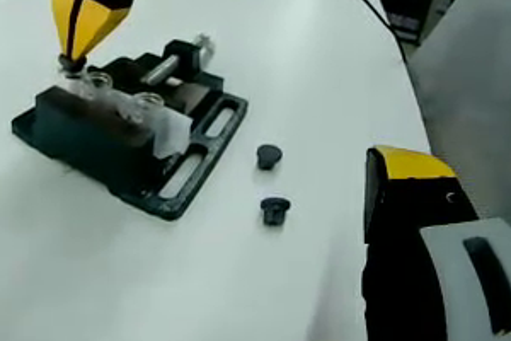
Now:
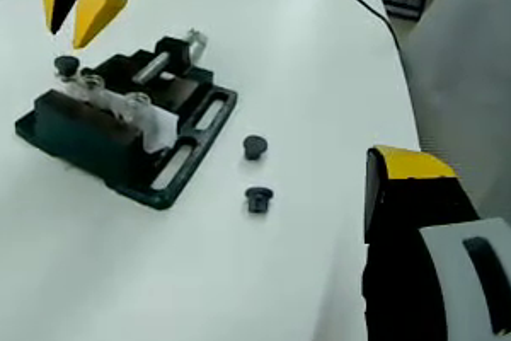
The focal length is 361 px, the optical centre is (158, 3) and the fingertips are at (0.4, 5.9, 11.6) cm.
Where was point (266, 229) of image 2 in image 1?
[281, 240]
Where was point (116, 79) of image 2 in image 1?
[123, 81]
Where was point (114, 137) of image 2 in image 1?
[123, 138]
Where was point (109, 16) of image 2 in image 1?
[110, 28]
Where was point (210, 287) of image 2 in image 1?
[222, 302]
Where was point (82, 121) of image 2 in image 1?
[86, 122]
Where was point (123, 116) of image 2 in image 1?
[132, 117]
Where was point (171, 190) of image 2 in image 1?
[180, 199]
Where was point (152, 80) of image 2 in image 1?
[160, 84]
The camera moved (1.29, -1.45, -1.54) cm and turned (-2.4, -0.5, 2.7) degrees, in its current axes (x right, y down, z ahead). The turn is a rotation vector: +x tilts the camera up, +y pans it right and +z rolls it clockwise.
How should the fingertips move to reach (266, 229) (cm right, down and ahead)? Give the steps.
Same point in image 1: (281, 240)
Lens distortion: too large to triangulate
Depth ≈ 20.3 cm
Right of the camera ≈ 7.3 cm
Down from the camera ≈ 15.4 cm
Offset = (right, down, depth) − fingertips = (7.3, 15.4, 20.3) − (0.4, 5.9, 11.6) = (6.9, 9.5, 8.7) cm
Is that point where the fingertips would close? no
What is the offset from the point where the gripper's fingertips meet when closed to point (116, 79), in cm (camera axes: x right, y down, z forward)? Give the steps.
Same point in image 1: (123, 81)
Lens distortion: small
Without the rotation = (123, 81) rotated by (2.4, 0.5, -2.7) degrees = (130, 67)
Shift in x = 130 − 116 = 14 px
Pixels from centre = 130 − 158 = -28 px
Depth = (focal length × move right − pixels from centre × move ahead) ÷ shift = (361 × 1.29 − (-28) × (-1.54)) ÷ 14 = (465.69 − 43.12) ÷ 14 = 422.57 ÷ 14 = 30.2 cm
Right of the camera ≈ -3.6 cm
Down from the camera ≈ 6.5 cm
Offset = (right, down, depth) − fingertips = (-3.6, 6.5, 30.2) − (0.4, 5.9, 11.6) = (-4.0, 0.6, 18.6) cm
Is that point where the fingertips would close? no
